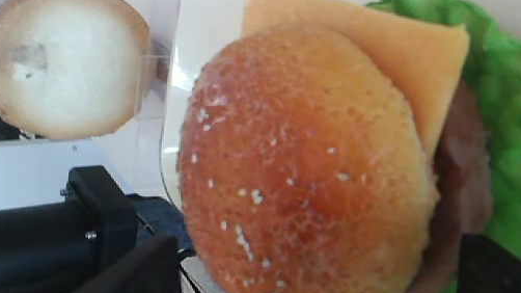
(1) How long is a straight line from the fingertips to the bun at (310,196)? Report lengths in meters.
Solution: 0.018 meters
